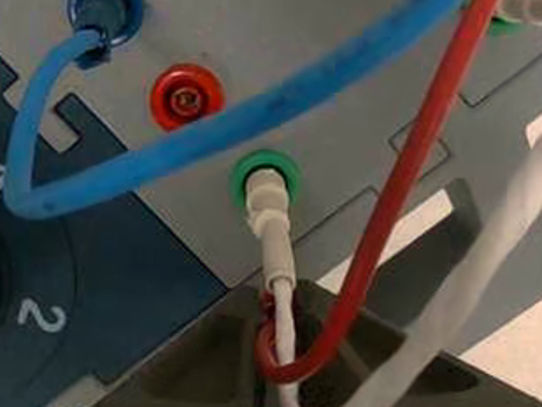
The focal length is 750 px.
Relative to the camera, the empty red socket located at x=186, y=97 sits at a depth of 6 inches.
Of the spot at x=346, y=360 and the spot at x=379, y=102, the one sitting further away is the spot at x=379, y=102.
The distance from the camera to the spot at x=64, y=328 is 6 inches.
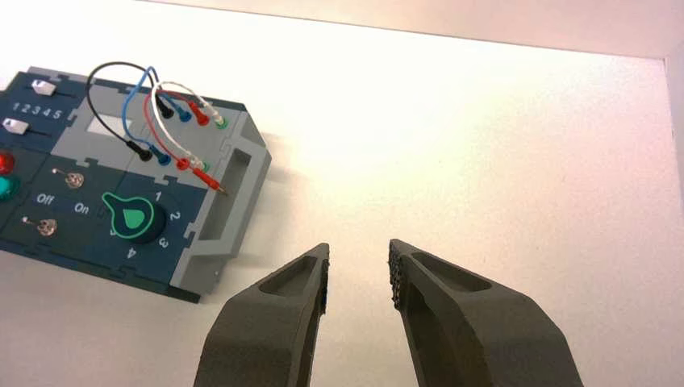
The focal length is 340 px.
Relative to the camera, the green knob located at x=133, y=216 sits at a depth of 13 inches.
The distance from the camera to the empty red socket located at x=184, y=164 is 14 inches.
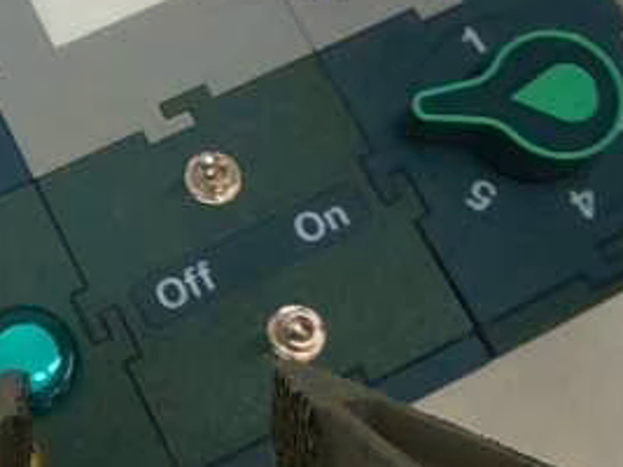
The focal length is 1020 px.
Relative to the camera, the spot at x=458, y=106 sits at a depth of 12 inches.
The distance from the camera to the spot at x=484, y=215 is 13 inches.
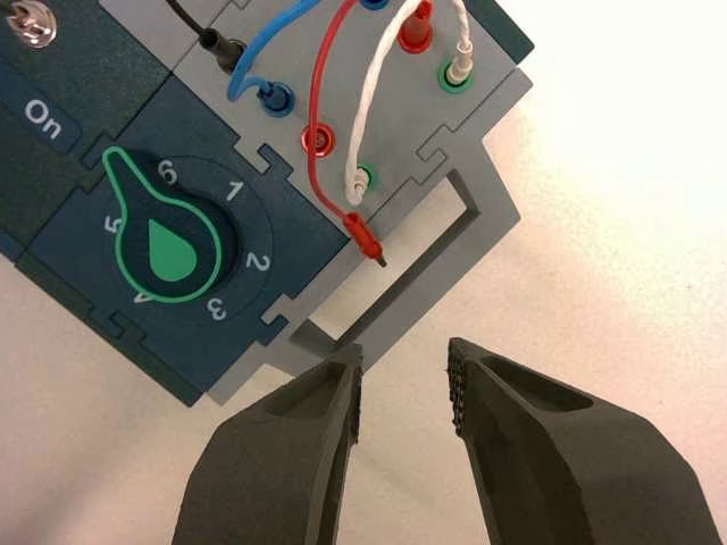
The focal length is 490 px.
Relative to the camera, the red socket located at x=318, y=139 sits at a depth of 8 inches.
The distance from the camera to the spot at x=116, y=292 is 8 inches.
